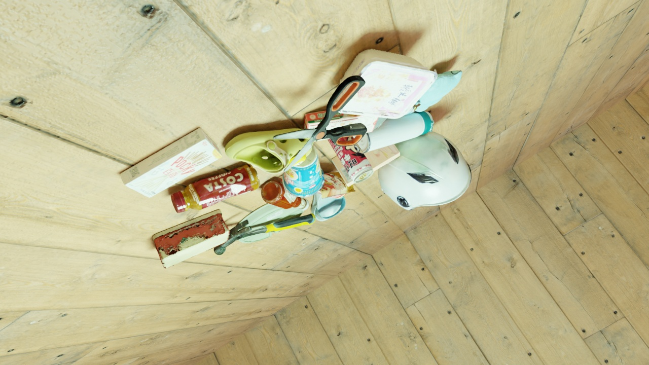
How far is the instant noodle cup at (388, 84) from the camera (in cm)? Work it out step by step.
Opposite edges: (340, 81), (434, 81)
Physical span parallel to the image plane ≈ 17.8 cm
Apparent span = 434 - 340 = 94 px
Focal length ≈ 470 px
Distance from the camera = focal length * physical span / apparent span = 470 * 17.8 / 94 = 89.0 cm
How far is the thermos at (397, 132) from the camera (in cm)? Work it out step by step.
Opposite edges: (350, 147), (433, 122)
Physical span parallel to the image plane ≈ 21.5 cm
Apparent span = sqrt((433 - 350)^2 + (147 - 122)^2) = 87 px
Distance from the camera = focal length * physical span / apparent span = 470 * 21.5 / 87 = 116.1 cm
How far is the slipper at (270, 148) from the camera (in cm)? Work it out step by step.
Opposite edges: (225, 148), (307, 141)
Physical span parallel to the image plane ≈ 16.0 cm
Apparent span = sqrt((307 - 225)^2 + (148 - 141)^2) = 82 px
Distance from the camera = focal length * physical span / apparent span = 470 * 16.0 / 82 = 91.7 cm
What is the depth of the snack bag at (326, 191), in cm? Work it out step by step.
Opposite edges: (285, 188), (353, 185)
Physical span parallel to the image plane ≈ 17.6 cm
Apparent span = sqrt((353 - 285)^2 + (188 - 185)^2) = 68 px
Distance from the camera = focal length * physical span / apparent span = 470 * 17.6 / 68 = 121.6 cm
